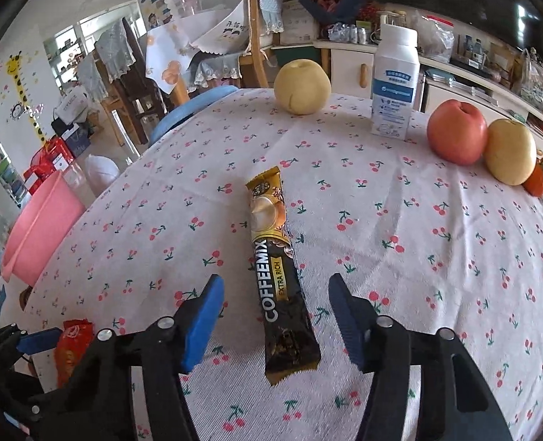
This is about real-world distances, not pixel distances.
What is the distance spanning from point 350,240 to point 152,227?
17.3 centimetres

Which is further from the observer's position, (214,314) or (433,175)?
(433,175)

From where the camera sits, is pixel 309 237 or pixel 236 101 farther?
pixel 236 101

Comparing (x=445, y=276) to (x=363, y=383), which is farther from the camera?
(x=445, y=276)

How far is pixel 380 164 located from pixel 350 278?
0.409ft

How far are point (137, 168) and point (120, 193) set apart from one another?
0.049 m

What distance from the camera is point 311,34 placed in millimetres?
984

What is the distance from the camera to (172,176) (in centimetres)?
23.7

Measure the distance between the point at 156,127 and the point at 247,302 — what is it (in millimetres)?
351

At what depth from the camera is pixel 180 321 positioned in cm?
7.6

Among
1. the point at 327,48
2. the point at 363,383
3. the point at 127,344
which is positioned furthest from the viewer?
the point at 327,48

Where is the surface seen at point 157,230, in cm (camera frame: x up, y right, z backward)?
(-0.9, -10.4, -18.5)

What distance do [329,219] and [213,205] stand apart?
3.94 inches

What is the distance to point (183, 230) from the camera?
7.10 inches

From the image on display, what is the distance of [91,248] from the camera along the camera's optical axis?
18.8 cm

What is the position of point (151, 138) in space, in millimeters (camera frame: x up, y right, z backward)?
(145, -214, -334)

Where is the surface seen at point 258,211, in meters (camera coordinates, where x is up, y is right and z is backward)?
(0.006, -0.010, -0.163)

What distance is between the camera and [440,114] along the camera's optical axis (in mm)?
166

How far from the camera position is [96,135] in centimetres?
233.3

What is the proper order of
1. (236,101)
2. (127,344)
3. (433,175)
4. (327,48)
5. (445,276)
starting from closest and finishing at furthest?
(127,344) → (445,276) → (433,175) → (236,101) → (327,48)

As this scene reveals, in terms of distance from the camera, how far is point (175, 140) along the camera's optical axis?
0.983 ft

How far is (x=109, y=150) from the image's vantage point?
5.594ft

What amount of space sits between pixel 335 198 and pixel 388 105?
5.21 inches
